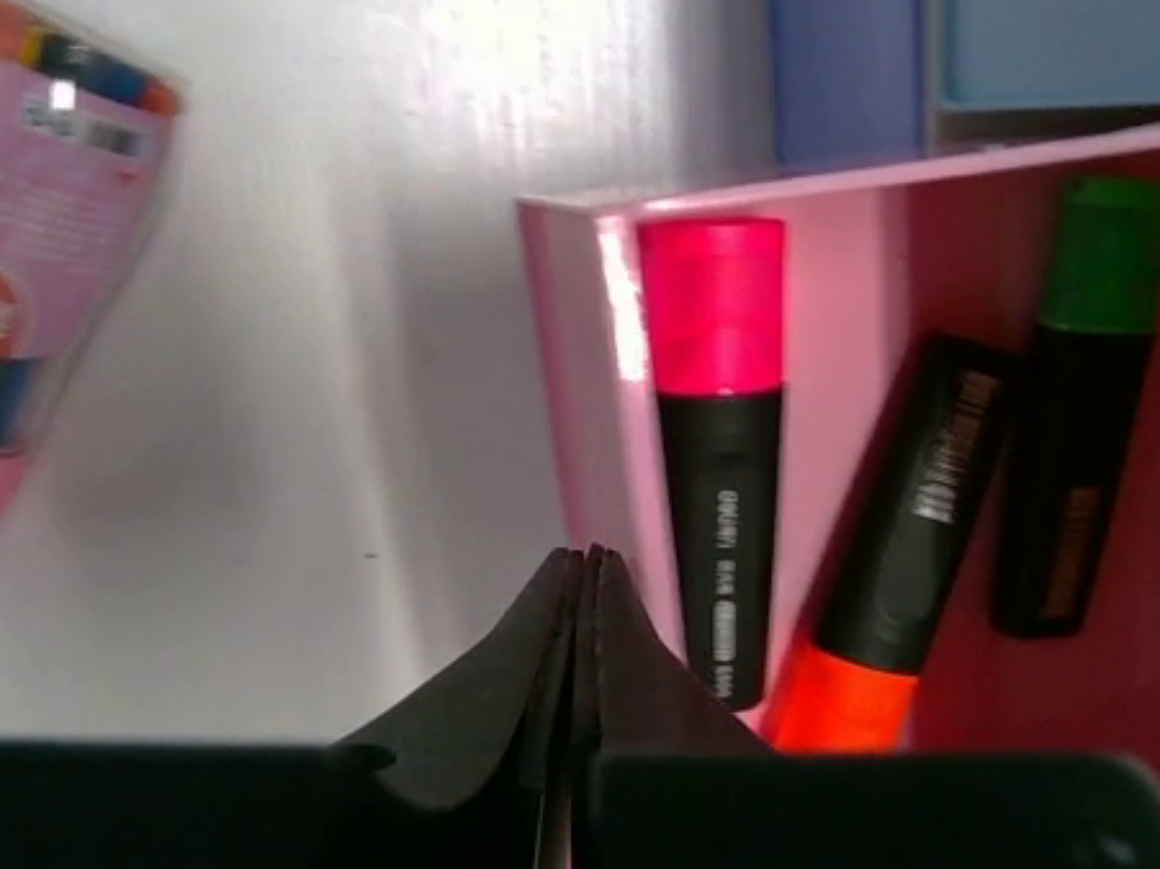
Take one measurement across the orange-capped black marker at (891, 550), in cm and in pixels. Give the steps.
Physical span ≈ 2.4 cm
Endpoints: (852, 537), (955, 572)
Span in the image = √((955 − 852)² + (572 − 537)²) = 109 px
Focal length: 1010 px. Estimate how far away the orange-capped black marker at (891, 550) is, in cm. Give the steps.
Distance from the camera = focal length × physical span ÷ span in the image = 1010 × 2.4 ÷ 109 = 22.2 cm
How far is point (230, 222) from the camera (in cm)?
25.4
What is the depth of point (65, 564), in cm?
26.7
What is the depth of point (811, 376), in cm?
21.6
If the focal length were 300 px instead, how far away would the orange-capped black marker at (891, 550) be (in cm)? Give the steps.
Distance from the camera = focal length × physical span ÷ span in the image = 300 × 2.4 ÷ 109 = 6.6 cm
